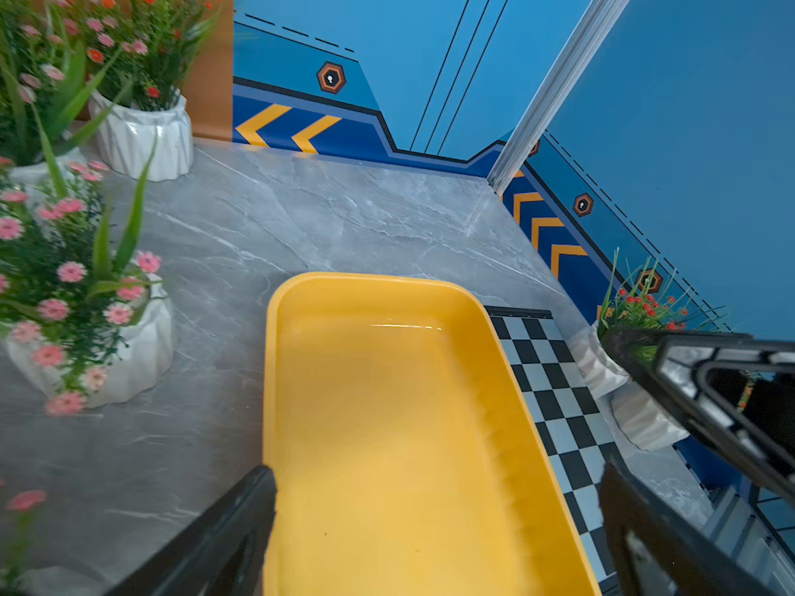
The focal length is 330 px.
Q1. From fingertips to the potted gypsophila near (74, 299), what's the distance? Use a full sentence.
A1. Measured from the fingertips, the potted gypsophila near (74, 299) is 215 millimeters away.

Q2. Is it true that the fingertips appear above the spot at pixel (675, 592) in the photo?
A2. Yes.

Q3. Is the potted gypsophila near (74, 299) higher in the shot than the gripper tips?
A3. Yes.

